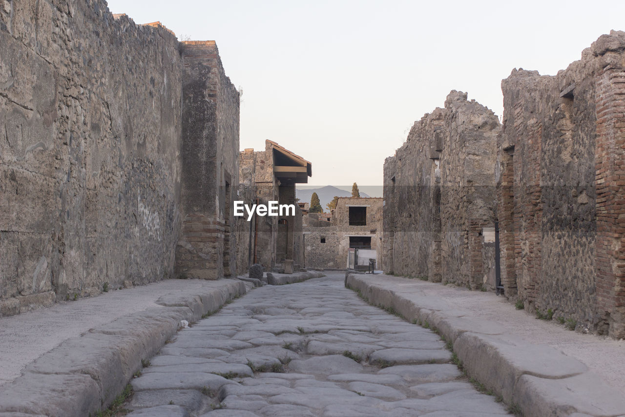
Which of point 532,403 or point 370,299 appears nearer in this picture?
point 532,403

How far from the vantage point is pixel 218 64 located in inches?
412

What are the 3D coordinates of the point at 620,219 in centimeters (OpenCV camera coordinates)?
(200, 7, 372)

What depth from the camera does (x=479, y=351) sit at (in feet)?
11.0

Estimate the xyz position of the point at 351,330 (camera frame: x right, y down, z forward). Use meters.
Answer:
(0.34, 1.07, 5.06)

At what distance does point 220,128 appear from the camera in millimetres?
10664

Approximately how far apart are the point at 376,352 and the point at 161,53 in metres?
6.59

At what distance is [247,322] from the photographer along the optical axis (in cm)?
548

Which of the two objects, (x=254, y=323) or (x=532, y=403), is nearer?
(x=532, y=403)

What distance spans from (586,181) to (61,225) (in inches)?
176

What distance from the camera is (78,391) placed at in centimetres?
230

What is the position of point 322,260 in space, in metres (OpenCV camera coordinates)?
(0.61, 3.31, 36.69)

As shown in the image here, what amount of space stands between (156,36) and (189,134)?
1982mm

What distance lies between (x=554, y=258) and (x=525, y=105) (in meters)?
1.68

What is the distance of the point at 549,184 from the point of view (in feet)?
16.4

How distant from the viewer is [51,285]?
16.6 ft

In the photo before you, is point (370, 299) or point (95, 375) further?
point (370, 299)

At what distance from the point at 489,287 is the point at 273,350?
4.50 m

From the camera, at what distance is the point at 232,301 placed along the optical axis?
8.12m

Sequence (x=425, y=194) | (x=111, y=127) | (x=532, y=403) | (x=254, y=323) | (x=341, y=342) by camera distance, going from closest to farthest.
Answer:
(x=532, y=403) < (x=341, y=342) < (x=254, y=323) < (x=111, y=127) < (x=425, y=194)

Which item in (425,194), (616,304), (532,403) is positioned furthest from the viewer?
(425,194)

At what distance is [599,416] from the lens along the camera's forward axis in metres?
2.07

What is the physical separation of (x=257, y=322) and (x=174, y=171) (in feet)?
15.6
